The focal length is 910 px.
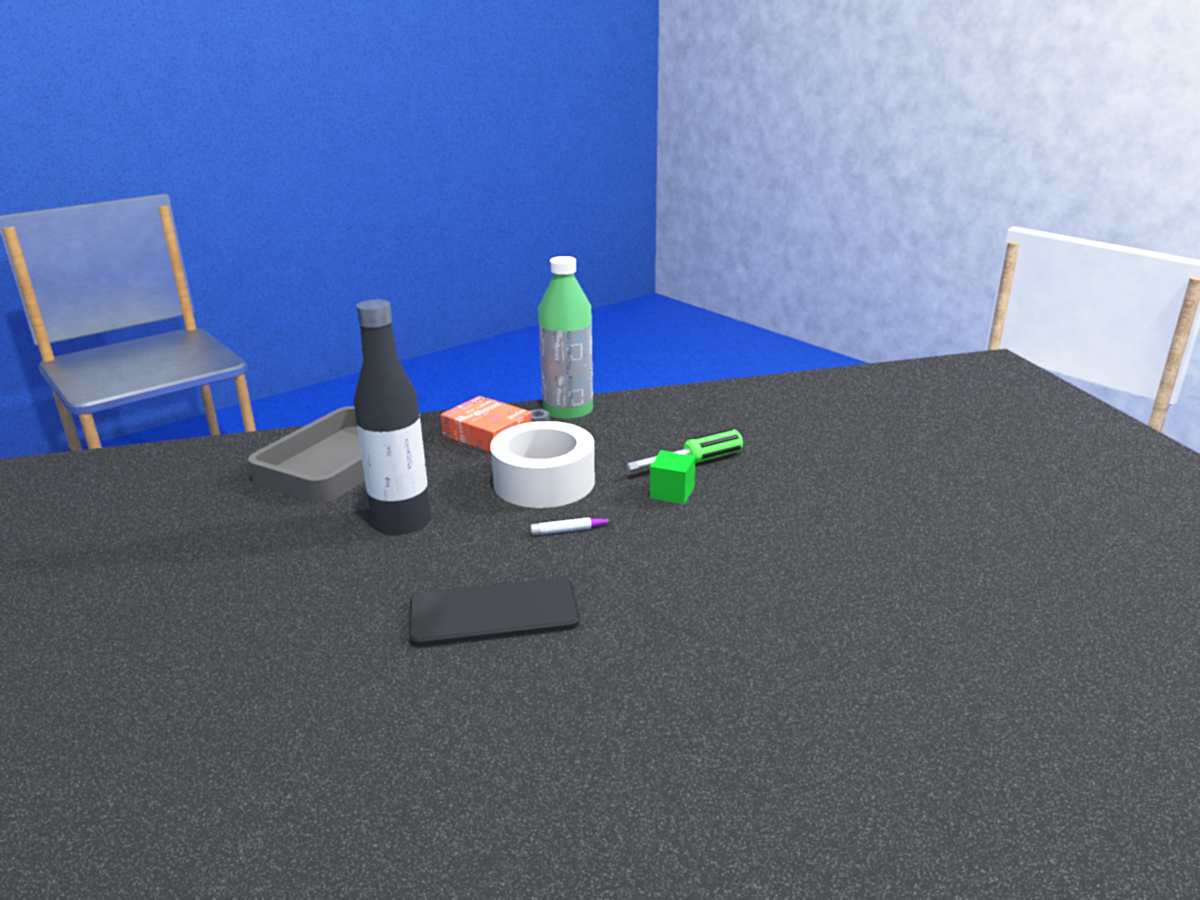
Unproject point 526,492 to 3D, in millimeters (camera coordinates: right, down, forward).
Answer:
(-77, 44, 954)

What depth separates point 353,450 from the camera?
108.0 centimetres

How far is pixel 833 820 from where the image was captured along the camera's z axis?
0.596 metres

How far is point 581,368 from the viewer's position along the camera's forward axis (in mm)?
1135

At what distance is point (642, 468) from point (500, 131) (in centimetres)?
296.6

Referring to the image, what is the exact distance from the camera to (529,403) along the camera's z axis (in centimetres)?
120.2

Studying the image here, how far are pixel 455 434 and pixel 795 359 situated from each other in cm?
276.1

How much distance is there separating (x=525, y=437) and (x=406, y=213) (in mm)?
2724

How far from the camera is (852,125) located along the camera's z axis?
132.38 inches

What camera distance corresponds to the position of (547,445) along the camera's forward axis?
1.031m

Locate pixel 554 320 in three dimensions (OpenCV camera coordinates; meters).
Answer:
(-0.055, -0.157, 1.102)

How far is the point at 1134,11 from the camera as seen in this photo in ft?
8.391

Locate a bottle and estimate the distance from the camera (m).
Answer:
[389, 429], 0.863 m

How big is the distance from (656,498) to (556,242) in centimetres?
319.6

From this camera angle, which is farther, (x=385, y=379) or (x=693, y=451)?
(x=693, y=451)

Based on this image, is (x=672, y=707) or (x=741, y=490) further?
(x=741, y=490)

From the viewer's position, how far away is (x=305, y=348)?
11.265 feet

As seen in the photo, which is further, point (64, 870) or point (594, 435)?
point (594, 435)
